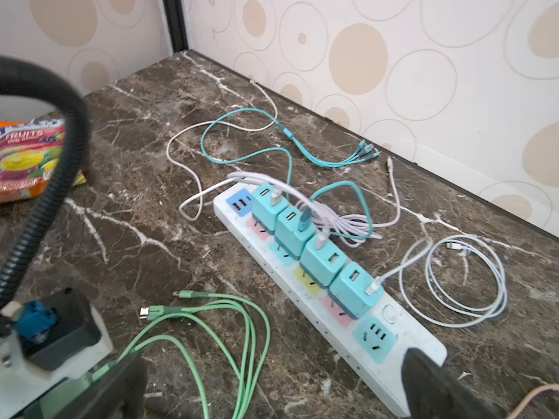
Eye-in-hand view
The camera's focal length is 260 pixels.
Prompt: If the photo is rotated 90 degrees clockwise, which ends up farther right: the long power strip seen at (372, 350) or the plug seen at (351, 286)?
Response: the plug

Prompt: Would the long power strip seen at (372, 350) get closer to the centre if the camera's view shifted left?
Response: no

